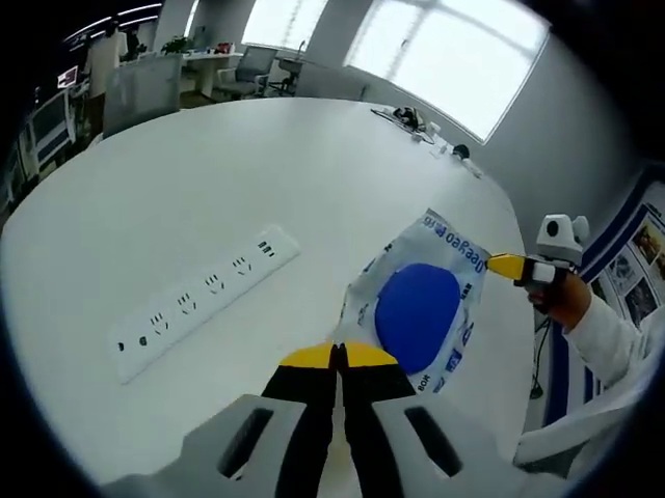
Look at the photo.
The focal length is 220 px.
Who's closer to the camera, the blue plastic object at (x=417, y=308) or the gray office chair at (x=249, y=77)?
The blue plastic object.
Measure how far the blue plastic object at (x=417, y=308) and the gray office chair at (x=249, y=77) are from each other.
278.7 cm.
